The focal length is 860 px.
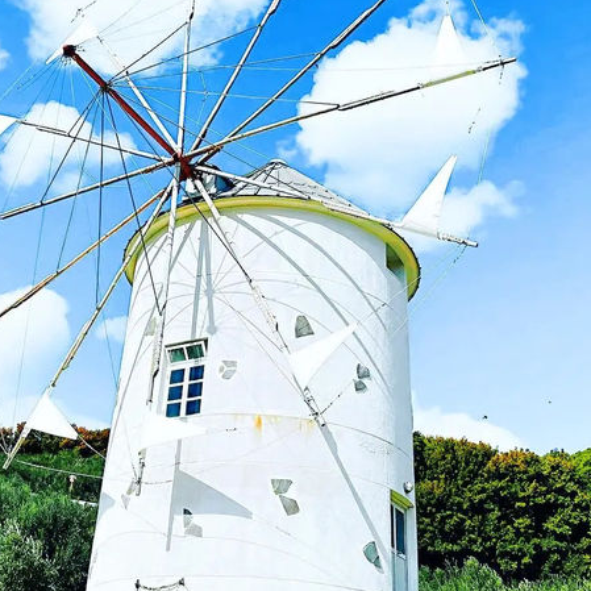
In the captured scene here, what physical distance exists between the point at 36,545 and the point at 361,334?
1180 centimetres

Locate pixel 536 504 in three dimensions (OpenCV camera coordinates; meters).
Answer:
(10.29, 8.95, 37.96)

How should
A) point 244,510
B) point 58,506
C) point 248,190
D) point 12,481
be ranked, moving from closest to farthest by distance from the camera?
1. point 244,510
2. point 248,190
3. point 58,506
4. point 12,481

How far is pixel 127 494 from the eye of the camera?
1637 cm

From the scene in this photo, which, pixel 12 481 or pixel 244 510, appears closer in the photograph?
pixel 244 510

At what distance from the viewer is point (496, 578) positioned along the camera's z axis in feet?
94.8

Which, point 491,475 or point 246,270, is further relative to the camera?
point 491,475

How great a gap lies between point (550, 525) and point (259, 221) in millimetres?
25489

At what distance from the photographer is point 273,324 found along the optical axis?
15.7m

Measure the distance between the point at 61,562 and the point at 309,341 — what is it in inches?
509

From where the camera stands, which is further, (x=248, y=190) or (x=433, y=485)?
(x=433, y=485)

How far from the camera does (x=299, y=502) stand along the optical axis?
1520 centimetres

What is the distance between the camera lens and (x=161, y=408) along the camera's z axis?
16.8 m

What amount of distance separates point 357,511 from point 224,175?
711 centimetres

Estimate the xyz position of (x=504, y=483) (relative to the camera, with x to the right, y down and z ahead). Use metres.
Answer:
(9.01, 8.11, 38.13)

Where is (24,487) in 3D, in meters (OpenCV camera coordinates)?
(-9.92, 7.03, 31.26)

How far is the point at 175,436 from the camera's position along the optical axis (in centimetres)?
1466

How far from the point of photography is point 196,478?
15.4 meters

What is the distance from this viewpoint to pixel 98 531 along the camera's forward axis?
1707 centimetres

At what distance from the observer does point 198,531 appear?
15066mm

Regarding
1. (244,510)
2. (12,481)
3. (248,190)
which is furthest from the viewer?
(12,481)

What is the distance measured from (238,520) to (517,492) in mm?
25578

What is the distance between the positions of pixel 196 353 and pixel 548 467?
86.9 ft
